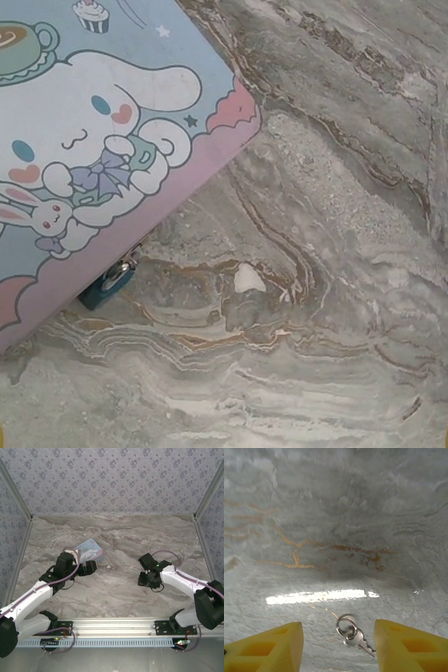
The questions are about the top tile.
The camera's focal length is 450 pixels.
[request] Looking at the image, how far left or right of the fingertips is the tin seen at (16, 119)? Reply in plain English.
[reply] The lateral move that lines the hand up with the tin seen at (16, 119) is 68 mm to the left.
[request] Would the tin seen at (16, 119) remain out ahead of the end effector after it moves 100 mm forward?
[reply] No
